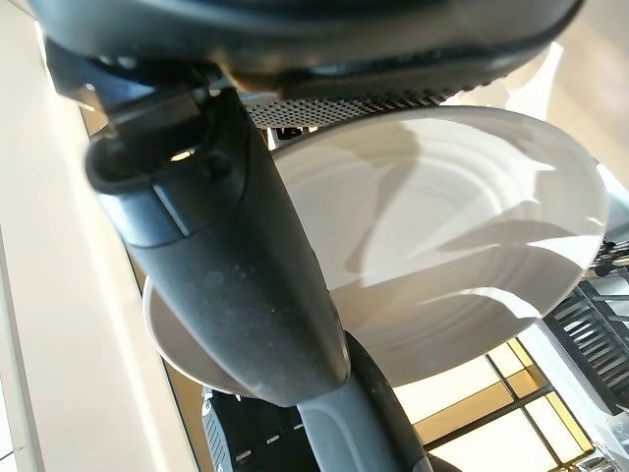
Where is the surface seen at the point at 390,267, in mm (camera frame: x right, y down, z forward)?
(44, 13, 174)

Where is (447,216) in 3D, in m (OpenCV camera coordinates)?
(0.066, -0.014, 0.149)

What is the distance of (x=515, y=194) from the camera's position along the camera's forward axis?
13.5 centimetres

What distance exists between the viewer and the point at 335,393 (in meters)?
0.099

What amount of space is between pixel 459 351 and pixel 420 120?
0.167 meters

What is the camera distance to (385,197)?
0.127m

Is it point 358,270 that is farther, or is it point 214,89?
point 358,270

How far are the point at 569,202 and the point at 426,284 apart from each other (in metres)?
0.080

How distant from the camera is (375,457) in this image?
94 mm

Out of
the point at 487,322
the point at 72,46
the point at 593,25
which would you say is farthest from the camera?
the point at 487,322

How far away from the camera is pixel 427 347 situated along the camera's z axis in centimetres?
20.0

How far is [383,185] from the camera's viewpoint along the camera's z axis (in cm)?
12.0

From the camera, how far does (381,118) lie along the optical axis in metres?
0.079

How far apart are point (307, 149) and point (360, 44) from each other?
0.134ft

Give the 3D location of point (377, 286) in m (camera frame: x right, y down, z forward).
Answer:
(0.039, 0.026, 0.182)

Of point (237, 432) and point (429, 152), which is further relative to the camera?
point (237, 432)

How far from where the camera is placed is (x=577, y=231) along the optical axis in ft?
0.474

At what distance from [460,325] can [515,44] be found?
17.6 cm

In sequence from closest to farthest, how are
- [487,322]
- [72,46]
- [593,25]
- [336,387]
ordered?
[72,46] → [336,387] → [593,25] → [487,322]

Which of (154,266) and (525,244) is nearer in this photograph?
(154,266)

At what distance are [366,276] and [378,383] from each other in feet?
0.257

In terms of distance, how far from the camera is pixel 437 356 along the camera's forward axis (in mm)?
199
